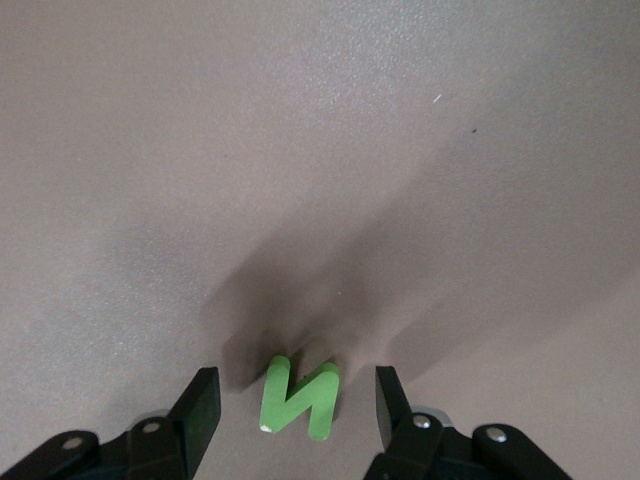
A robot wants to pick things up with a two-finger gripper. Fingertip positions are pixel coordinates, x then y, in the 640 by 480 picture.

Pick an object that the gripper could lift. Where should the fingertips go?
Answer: [[237, 387], [360, 403]]

